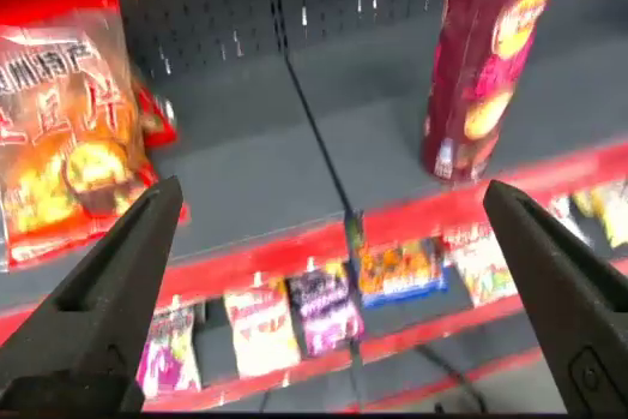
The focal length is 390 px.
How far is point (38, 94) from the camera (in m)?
0.364
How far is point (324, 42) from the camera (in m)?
0.539
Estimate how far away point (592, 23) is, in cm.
49.5
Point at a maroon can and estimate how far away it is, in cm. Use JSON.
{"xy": [475, 84], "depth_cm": 29.8}
